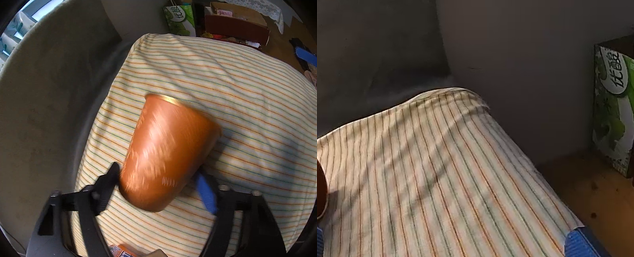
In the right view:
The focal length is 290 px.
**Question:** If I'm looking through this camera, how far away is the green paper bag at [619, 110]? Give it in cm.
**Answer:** 49.7 centimetres.

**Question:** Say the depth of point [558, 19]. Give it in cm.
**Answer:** 45.5 centimetres.

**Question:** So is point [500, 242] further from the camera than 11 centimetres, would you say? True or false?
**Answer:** True.

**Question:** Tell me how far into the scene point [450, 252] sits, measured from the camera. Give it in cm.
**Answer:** 17.9 centimetres.

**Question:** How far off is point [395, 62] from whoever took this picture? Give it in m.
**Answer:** 0.401 metres.

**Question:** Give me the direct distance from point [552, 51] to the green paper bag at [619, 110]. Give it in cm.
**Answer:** 16.5 centimetres.

